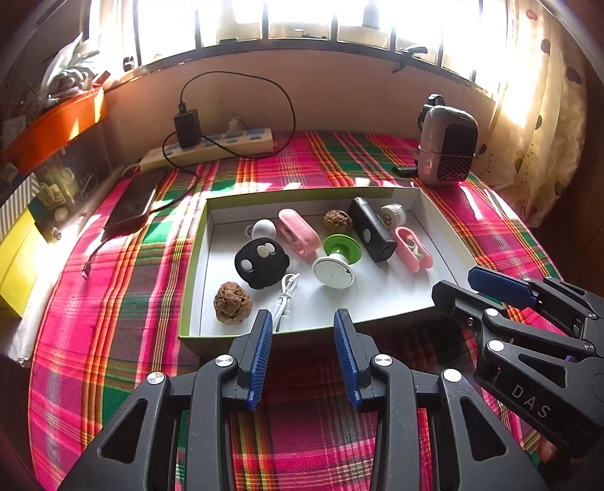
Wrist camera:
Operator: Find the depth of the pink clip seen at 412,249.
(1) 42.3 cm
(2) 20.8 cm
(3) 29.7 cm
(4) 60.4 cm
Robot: (2)
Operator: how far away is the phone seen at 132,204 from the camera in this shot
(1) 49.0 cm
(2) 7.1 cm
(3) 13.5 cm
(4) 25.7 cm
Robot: (4)
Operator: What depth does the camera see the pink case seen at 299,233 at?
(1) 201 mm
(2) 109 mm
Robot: (1)
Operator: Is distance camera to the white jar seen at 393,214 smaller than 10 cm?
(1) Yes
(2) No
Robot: (2)
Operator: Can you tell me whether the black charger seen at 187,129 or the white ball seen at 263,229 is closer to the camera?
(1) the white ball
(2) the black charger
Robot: (1)
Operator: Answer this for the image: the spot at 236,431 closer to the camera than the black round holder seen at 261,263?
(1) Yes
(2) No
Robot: (1)
